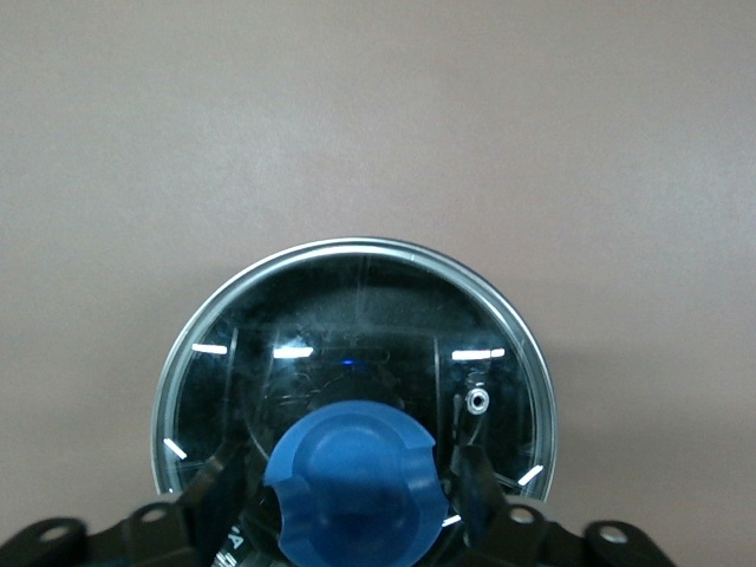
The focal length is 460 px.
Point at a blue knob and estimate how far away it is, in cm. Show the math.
Position in the image: (350, 473)
Edges: (265, 483), (440, 483)
Apparent size = 440 - 265 = 175 px
Actual size ≈ 5.7 cm
Depth = focal length · actual size / apparent size = 460 · 5.7 / 175 = 15.0 cm
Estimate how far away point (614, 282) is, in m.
0.277
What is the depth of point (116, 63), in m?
0.260
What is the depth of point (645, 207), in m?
0.275
